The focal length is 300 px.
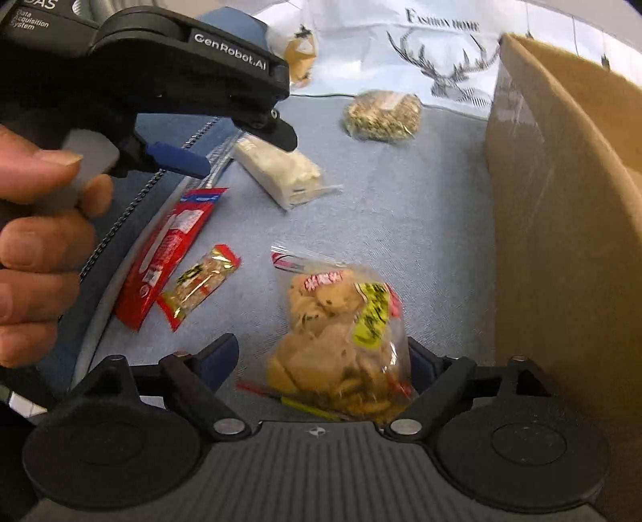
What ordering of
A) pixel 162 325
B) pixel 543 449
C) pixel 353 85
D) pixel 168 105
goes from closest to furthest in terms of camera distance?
1. pixel 543 449
2. pixel 168 105
3. pixel 162 325
4. pixel 353 85

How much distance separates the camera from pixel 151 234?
245 millimetres

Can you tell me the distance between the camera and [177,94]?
0.10m

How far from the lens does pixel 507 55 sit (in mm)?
164

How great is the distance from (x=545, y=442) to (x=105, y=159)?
0.557 ft

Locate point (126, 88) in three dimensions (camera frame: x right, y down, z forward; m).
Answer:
(-0.077, -0.073, 0.085)

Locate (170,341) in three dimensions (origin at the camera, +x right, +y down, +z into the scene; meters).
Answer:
(-0.100, 0.048, 0.180)

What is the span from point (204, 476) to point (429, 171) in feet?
0.88

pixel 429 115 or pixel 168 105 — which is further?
pixel 429 115

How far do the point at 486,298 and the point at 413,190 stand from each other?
0.11 m

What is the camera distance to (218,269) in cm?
20.5

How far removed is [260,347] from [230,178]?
0.18 m

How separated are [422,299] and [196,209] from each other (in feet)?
0.63

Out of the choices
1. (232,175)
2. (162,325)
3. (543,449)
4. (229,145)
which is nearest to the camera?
(543,449)

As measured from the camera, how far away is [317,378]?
0.338 ft

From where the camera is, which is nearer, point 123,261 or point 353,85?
point 123,261

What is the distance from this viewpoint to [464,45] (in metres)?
0.35

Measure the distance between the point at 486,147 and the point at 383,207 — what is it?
0.484 feet

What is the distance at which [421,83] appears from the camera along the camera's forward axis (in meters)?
0.37

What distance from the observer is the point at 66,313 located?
0.562 ft

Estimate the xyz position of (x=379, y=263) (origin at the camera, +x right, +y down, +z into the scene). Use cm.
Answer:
(4.0, -0.4, 19.5)

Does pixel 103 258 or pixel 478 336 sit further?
pixel 103 258

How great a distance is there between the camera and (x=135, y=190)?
0.753 ft
